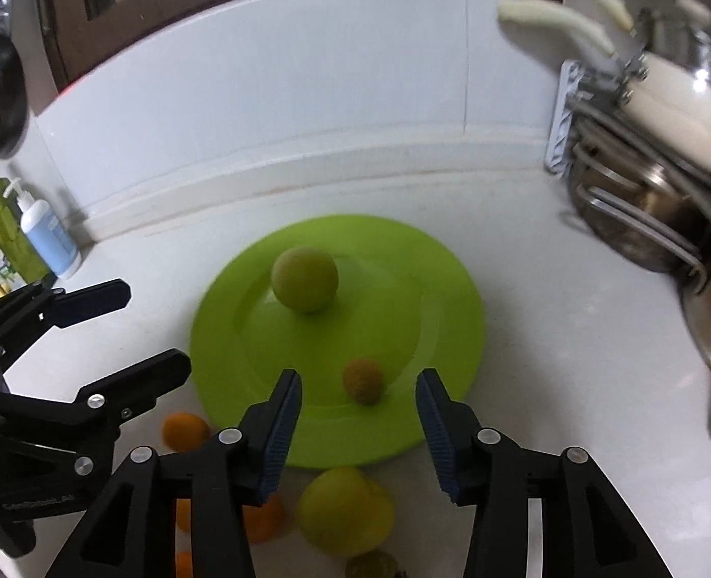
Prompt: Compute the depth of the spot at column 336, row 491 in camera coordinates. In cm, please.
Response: 12.3 centimetres.

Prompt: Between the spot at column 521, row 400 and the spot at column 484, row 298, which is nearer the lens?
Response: The spot at column 521, row 400.

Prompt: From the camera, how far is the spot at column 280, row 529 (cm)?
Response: 14.3 centimetres.

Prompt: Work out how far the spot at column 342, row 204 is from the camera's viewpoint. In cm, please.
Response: 34.2 centimetres.

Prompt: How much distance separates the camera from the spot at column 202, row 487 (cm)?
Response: 5.6 centimetres.

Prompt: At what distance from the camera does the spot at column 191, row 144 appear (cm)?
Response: 32.2 centimetres.

